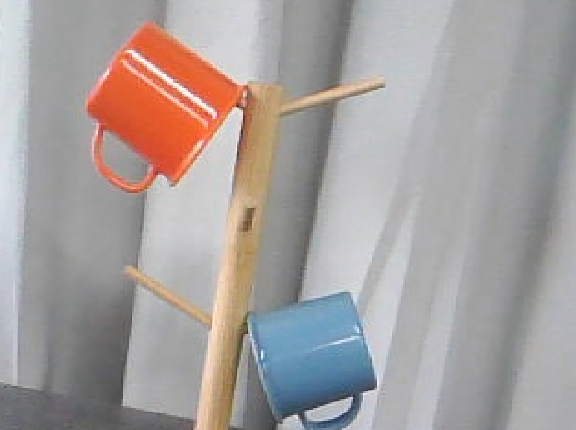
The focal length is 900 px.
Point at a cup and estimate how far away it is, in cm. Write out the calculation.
Position in the image: (164, 100)
Opposite edges: (101, 78), (199, 150)
Apparent span = sqrt((199 - 101)**2 + (150 - 78)**2) = 122 px
Actual span ~ 6.6 cm
Distance from the camera = focal length * actual span / apparent span = 900 * 6.6 / 122 = 48.7 cm
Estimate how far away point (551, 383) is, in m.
0.71
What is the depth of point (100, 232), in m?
0.76
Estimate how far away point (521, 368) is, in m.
0.72
